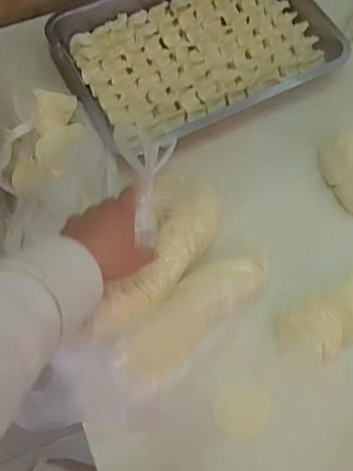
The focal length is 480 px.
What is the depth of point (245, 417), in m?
0.545
